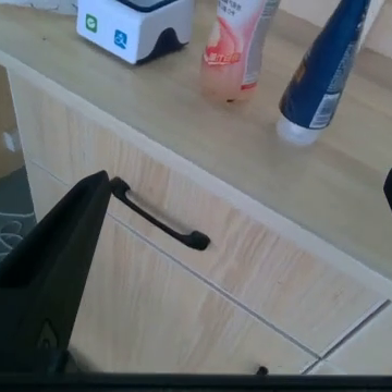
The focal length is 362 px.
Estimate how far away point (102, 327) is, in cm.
76.4
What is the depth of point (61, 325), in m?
0.082
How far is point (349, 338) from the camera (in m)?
0.371
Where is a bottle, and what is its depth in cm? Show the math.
Location: (236, 49)
Opposite edges: (208, 38), (262, 53)
Size in the image = sqrt((262 - 208)**2 + (53 - 38)**2) = 56 px
True size ~ 5.9 cm
Depth = focal length * true size / size in the image = 362 * 5.9 / 56 = 38.1 cm
